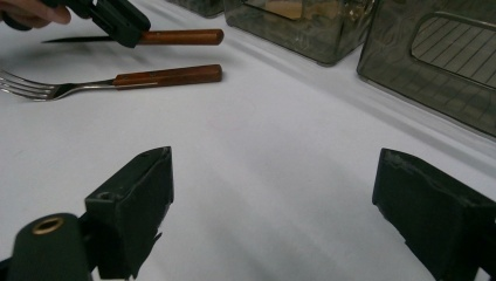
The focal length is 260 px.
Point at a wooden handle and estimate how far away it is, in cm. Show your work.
Location: (205, 73)
Endpoints: (112, 83), (221, 72)
Size in pixels = √((221 - 112)² + (83 - 72)²) = 110 px
True size ≈ 9.8 cm
Distance = focal length · true size / size in pixels = 260 · 9.8 / 110 = 23.2 cm
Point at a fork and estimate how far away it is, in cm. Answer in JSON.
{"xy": [36, 90], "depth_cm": 23.8}
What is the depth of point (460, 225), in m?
0.06
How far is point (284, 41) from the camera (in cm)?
24.6
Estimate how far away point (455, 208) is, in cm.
6.2
